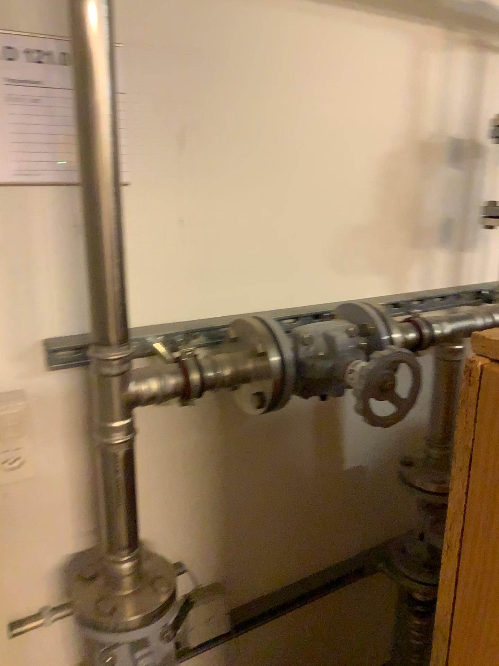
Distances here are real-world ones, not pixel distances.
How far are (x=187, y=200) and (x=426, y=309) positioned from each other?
532 millimetres

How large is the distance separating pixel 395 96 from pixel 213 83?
0.43 metres

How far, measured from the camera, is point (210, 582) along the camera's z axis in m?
1.23

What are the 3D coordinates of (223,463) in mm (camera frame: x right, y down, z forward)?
(-53, 290, 1172)

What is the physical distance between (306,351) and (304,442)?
42 centimetres

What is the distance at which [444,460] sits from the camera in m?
1.25

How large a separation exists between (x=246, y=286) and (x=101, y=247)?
0.40 m

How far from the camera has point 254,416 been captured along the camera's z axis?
1.16m

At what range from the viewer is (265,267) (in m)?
1.12

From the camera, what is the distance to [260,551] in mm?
1285

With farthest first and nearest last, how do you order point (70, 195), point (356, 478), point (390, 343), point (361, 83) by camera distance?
point (356, 478) > point (361, 83) > point (390, 343) > point (70, 195)

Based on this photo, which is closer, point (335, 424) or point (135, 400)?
point (135, 400)

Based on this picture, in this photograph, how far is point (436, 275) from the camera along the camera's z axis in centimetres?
137

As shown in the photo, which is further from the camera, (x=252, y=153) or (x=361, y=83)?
(x=361, y=83)

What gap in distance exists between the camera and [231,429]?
3.82 ft

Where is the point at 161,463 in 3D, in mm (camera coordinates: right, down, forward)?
(-172, 271, 1095)

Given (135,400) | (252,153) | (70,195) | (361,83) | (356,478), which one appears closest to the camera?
(135,400)

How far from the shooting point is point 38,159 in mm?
850

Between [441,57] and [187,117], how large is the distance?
63cm

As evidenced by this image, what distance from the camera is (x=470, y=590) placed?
1.23 ft

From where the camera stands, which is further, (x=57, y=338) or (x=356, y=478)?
(x=356, y=478)

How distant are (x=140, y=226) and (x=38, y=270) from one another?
184 mm

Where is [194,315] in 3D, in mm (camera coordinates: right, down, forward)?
(-102, -21, 1058)
